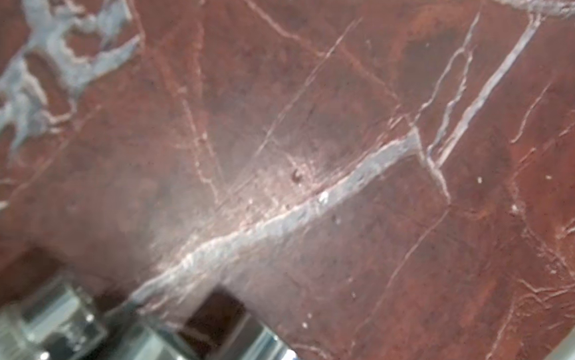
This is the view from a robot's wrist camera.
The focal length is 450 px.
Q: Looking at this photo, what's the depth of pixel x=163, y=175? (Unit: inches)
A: About 3.4 inches.
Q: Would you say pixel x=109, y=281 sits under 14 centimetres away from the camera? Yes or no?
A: Yes.
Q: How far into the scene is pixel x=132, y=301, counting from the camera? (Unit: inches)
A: About 3.4 inches.
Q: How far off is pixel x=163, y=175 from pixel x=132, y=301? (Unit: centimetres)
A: About 2.5 centimetres.
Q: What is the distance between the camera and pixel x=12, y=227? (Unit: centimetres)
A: About 7.5 centimetres.
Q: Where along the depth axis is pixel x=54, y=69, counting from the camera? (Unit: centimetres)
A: About 7.5 centimetres.
